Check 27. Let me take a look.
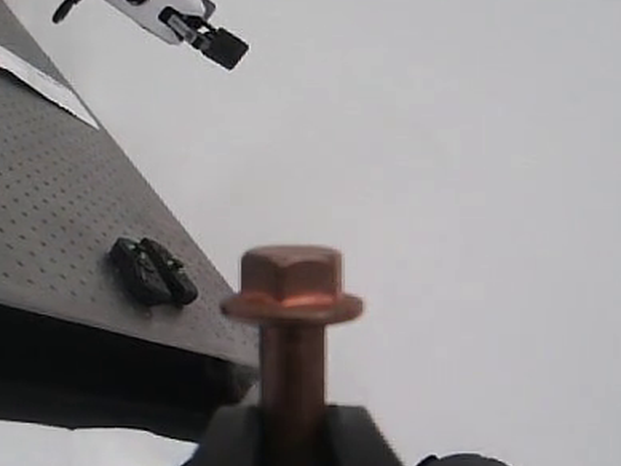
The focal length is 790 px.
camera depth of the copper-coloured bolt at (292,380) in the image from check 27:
103mm
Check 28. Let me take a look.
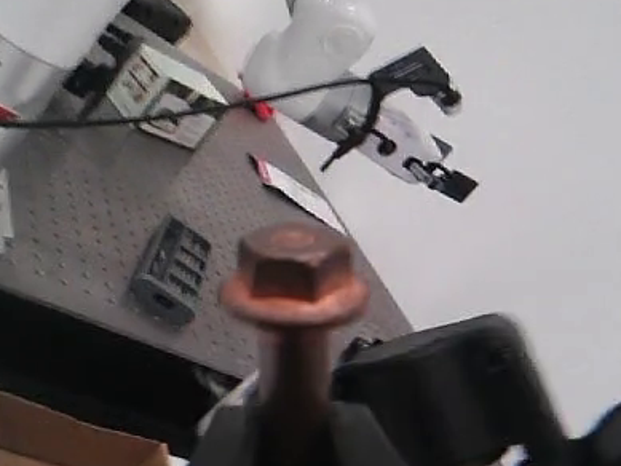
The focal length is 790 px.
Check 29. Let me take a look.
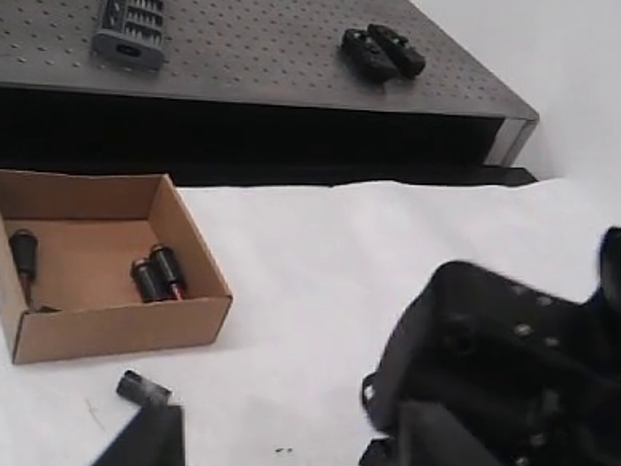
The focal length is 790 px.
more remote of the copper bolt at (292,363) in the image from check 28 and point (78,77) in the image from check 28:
point (78,77) in the image from check 28
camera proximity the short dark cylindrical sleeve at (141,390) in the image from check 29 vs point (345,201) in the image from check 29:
the short dark cylindrical sleeve at (141,390) in the image from check 29
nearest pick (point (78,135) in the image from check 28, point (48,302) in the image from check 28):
point (48,302) in the image from check 28
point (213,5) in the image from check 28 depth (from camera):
1993mm
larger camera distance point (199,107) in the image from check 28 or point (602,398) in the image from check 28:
point (199,107) in the image from check 28
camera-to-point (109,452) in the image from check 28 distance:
596mm
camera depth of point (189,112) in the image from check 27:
1171mm
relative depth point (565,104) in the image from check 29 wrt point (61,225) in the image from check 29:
390mm
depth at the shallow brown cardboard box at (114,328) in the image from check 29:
525mm
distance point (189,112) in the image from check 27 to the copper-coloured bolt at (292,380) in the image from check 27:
1101mm
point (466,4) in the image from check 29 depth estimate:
1149mm
